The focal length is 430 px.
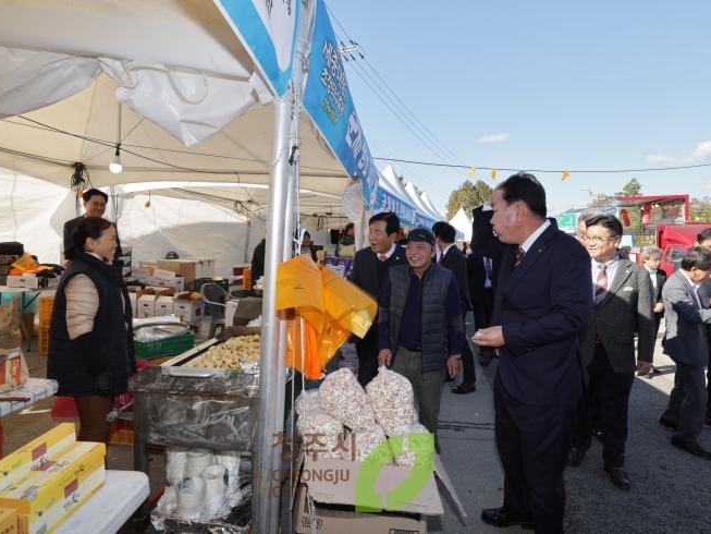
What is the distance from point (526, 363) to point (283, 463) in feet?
4.93

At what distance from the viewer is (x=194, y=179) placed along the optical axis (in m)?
9.03

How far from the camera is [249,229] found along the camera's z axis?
16.3m

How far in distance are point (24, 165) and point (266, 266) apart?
6.88 meters

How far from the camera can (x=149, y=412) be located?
2342mm

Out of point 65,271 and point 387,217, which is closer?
point 65,271

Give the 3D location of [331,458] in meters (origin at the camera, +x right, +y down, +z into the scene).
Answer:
(-0.12, 0.91, 2.07)

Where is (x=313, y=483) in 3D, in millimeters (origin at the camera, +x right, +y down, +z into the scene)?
(-188, 952, 1909)

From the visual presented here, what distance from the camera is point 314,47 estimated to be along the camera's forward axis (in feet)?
7.79

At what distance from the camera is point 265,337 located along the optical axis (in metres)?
2.08

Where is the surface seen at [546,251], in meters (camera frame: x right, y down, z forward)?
(1.03, -0.09, 2.35)

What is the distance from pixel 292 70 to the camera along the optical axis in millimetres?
1965

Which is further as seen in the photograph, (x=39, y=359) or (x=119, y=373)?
(x=39, y=359)

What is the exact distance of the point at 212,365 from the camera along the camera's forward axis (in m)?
2.91

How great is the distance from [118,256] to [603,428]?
230 inches

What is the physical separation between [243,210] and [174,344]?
11014 mm

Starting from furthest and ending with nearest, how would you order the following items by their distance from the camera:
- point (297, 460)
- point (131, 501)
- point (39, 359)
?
point (39, 359) > point (297, 460) > point (131, 501)

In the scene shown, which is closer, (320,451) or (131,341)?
(320,451)

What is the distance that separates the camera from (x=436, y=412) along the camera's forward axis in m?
3.52

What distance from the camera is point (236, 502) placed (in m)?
2.46

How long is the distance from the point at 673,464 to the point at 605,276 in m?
1.86

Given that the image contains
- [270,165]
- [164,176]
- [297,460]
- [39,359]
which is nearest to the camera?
[270,165]

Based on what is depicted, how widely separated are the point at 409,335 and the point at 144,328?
2.87 metres
